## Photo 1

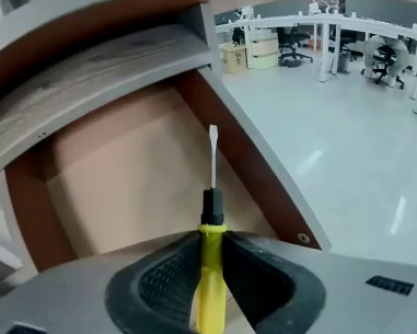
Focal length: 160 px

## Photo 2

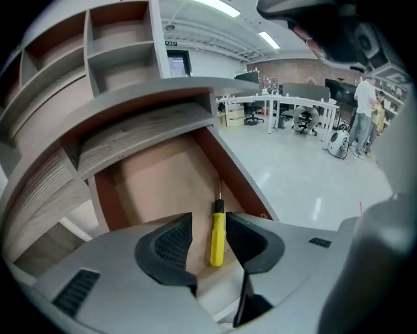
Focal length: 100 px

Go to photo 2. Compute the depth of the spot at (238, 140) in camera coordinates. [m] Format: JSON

{"estimate_m": 1.9}

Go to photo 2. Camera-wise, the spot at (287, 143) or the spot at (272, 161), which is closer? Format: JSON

{"estimate": "spot at (272, 161)"}

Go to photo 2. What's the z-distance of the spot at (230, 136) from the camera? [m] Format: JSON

{"estimate_m": 2.2}

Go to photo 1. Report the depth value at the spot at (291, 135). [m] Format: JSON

{"estimate_m": 1.1}

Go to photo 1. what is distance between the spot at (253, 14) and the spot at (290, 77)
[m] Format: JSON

{"estimate_m": 1.1}

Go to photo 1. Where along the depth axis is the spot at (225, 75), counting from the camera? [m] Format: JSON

{"estimate_m": 2.5}

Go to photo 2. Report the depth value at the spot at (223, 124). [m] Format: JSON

{"estimate_m": 2.9}

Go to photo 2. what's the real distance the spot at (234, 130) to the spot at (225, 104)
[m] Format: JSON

{"estimate_m": 0.9}

